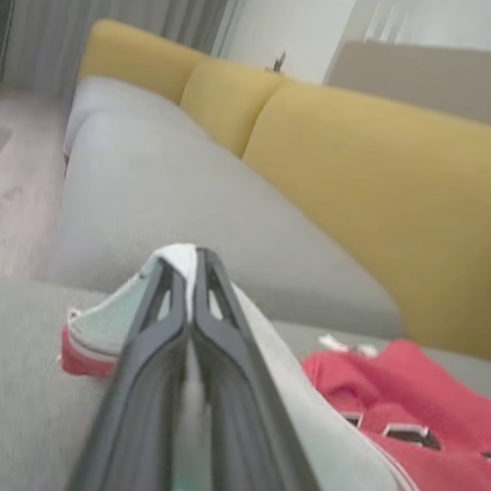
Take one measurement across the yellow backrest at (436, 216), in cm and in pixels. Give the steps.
True size ≈ 41.4 cm
Opposite edges: (404, 324), (466, 120)
Size in pixels = √((466 - 404)² + (324 - 120)²) = 213 px
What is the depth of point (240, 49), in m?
2.87
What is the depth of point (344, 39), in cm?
179.6
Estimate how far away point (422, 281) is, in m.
0.79
